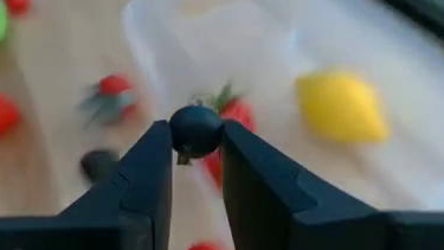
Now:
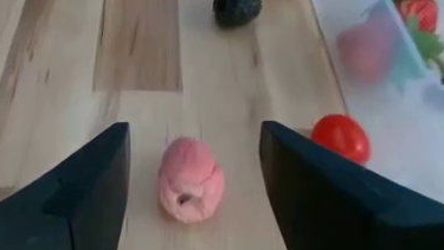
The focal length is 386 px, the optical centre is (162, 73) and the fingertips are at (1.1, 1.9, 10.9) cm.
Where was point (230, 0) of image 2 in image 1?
[93, 163]
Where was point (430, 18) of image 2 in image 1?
[244, 118]
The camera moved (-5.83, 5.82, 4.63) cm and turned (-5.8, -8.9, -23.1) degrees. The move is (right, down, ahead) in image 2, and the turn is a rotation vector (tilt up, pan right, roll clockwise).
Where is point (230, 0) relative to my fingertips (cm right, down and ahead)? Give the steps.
Match in image 1: (93, 163)
Lens distortion: small
With the camera's turn undone = (93, 163) rotated by (5.8, 8.9, 23.1) degrees = (132, 101)
Shift in y = 101 - 0 = 101 px
Pixels from centre = 101 - 73 = 28 px
Depth = (focal length * move down - pixels from centre * move ahead) / shift = (386 * 5.82 - 28 * 4.63) / 101 = (2246.52 - 129.64) / 101 = 2116.88 / 101 = 21.0 cm
Right of the camera = (x - centre x) * depth / focal length = (230 - 162) * 21.0 / 386 = 3.7 cm
Down from the camera = (y - centre y) * depth / focal length = (0 - 73) * 21.0 / 386 = -4.0 cm
Offset = (right, down, depth) - fingertips = (3.7, -4.0, 21.0) - (1.1, 1.9, 10.9) = (2.6, -5.9, 10.1) cm
Is that point where the fingertips would close? no
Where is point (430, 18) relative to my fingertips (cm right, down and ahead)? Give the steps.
Match in image 1: (244, 118)
Lens distortion: small
With the camera's turn undone = (244, 118) rotated by (5.8, 8.9, 23.1) degrees = (289, 122)
Shift in x = 289 - 430 = -141 px
Pixels from centre = 289 - 162 = 127 px
Depth = (focal length * move right - pixels from centre * move ahead) / shift = (386 * (-5.83) - 127 * 4.63) / (-141) = (-2250.38 - 588.01) / (-141) = -2838.39 / (-141) = 20.1 cm
Right of the camera = (x - centre x) * depth / focal length = (430 - 162) * 20.1 / 386 = 14.0 cm
Down from the camera = (y - centre y) * depth / focal length = (18 - 73) * 20.1 / 386 = -2.9 cm
Offset = (right, down, depth) - fingertips = (14.0, -2.9, 20.1) - (1.1, 1.9, 10.9) = (12.9, -4.8, 9.2) cm
Is that point where the fingertips would close? no
